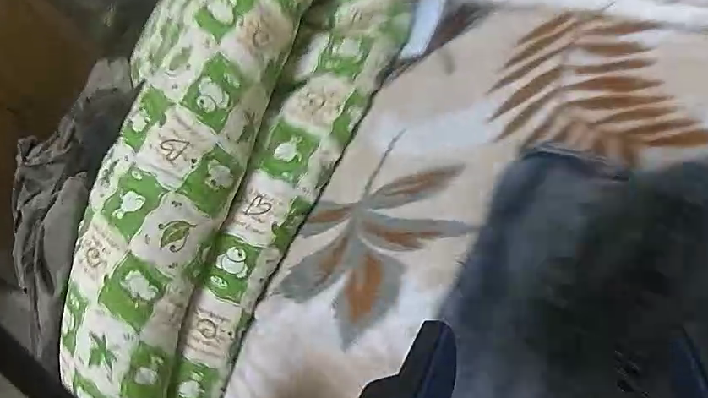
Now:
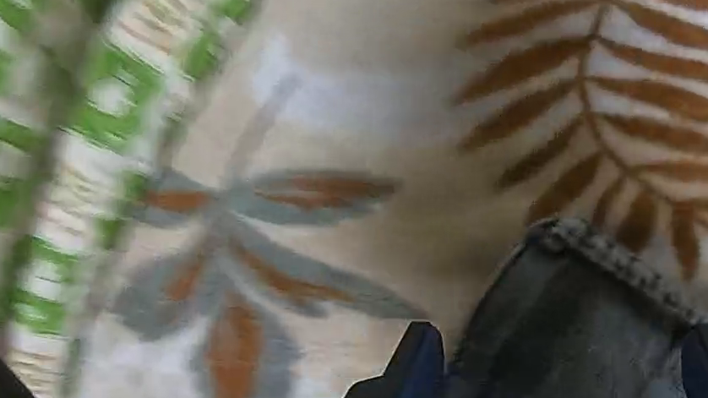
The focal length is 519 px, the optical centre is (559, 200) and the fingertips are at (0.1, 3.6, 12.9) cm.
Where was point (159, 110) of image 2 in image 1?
[316, 159]
